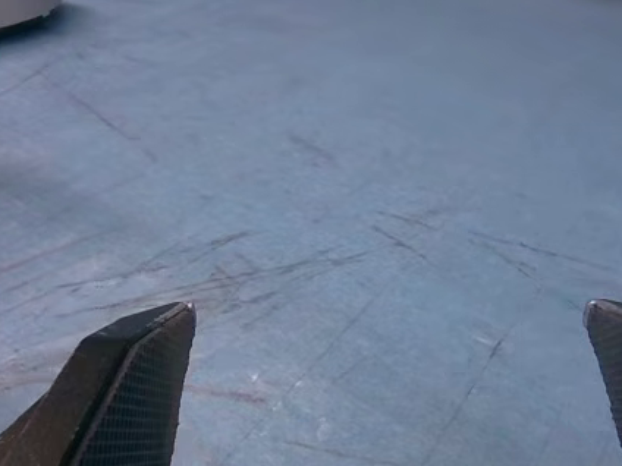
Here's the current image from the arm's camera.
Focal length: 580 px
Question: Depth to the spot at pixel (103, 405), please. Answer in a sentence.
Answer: From where the picture was taken, the spot at pixel (103, 405) is about 6.9 cm away.

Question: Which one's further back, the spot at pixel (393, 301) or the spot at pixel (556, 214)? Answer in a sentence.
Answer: Of the two, the spot at pixel (393, 301) and the spot at pixel (556, 214), the farther is the spot at pixel (556, 214).

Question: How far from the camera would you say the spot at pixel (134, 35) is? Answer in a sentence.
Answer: The spot at pixel (134, 35) appears at a camera distance of 33.1 cm.

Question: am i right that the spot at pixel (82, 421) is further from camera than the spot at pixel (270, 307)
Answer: No.

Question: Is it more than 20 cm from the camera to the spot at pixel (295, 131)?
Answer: Yes.

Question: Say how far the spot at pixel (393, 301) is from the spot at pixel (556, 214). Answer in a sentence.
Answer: The spot at pixel (393, 301) and the spot at pixel (556, 214) sit about 7.7 cm from each other.

